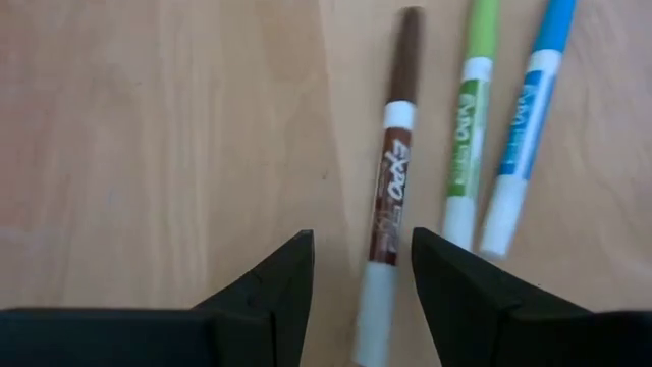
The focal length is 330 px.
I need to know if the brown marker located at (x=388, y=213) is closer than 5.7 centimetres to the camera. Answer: No.
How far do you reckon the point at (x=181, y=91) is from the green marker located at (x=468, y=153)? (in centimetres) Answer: 11.4 centimetres.
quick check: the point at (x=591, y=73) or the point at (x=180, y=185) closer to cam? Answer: The point at (x=180, y=185).
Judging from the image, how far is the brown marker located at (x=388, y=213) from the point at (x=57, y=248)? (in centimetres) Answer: 11.3 centimetres.
